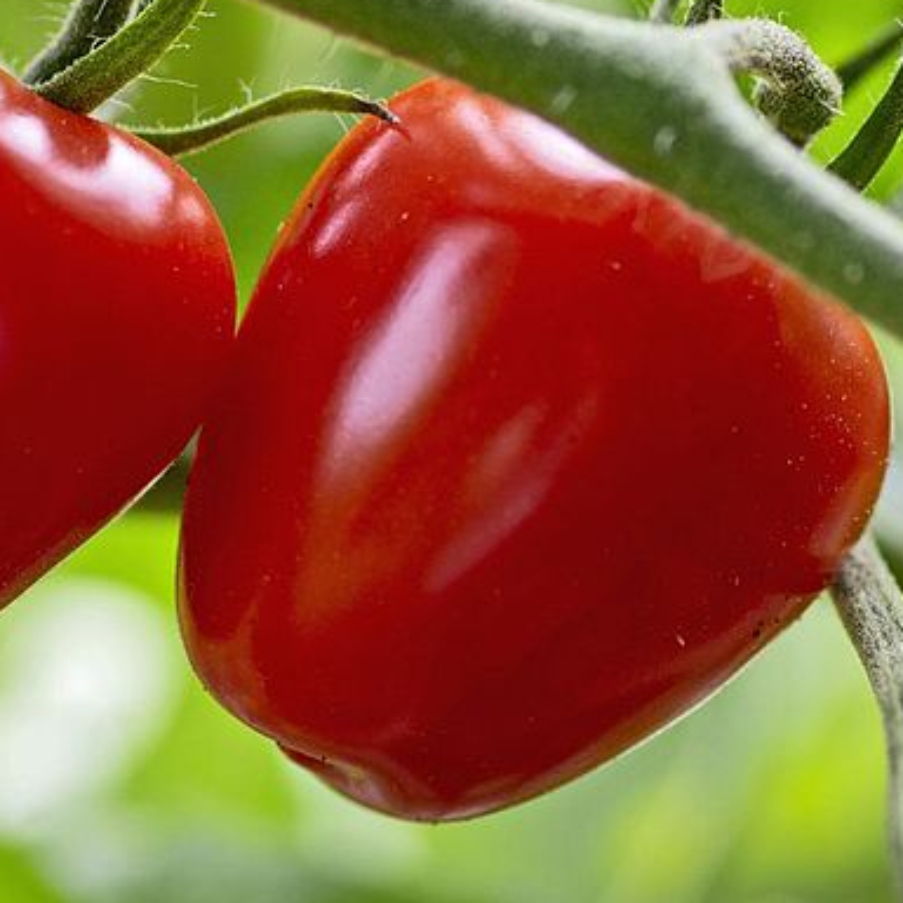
### For a 6 cm opening, is the strawberry-shaped tomato near column 513, row 464 narrow enough? True or false?
True.

